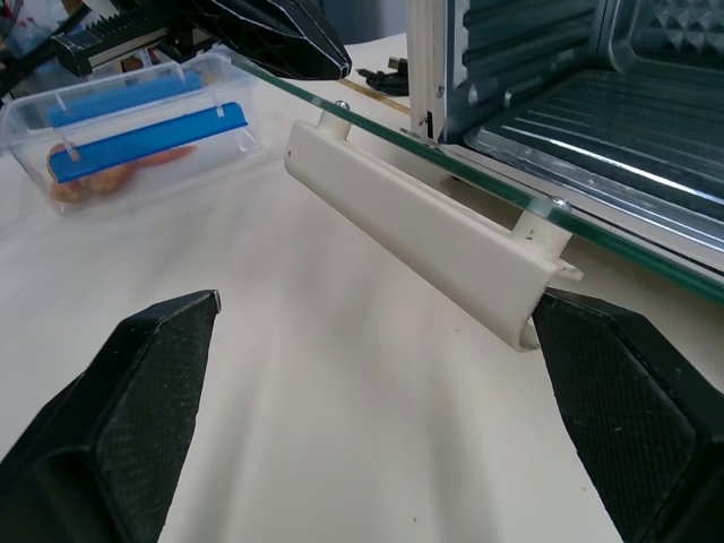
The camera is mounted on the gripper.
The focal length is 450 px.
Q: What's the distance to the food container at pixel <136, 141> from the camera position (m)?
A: Roughly 0.332 metres from the viewpoint.
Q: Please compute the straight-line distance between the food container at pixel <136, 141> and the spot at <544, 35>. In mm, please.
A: ~305 millimetres
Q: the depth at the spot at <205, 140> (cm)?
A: Close to 39.3 centimetres.
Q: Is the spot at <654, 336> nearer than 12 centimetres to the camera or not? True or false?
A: true
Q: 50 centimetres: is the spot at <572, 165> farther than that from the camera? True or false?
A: false
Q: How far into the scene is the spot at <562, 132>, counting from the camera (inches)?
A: Maybe 11.0 inches.
